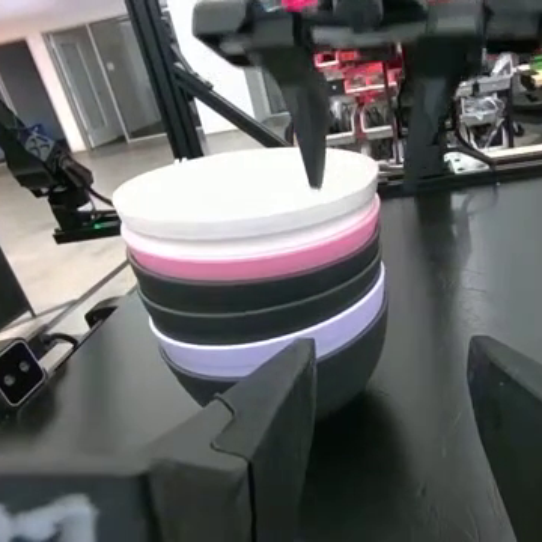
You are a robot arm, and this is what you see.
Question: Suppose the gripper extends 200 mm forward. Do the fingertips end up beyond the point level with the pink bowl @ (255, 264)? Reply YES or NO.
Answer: YES

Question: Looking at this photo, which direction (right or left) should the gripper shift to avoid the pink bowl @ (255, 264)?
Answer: right

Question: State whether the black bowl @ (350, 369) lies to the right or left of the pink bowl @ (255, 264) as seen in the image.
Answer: right

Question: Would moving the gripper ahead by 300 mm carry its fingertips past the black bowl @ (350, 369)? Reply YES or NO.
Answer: YES

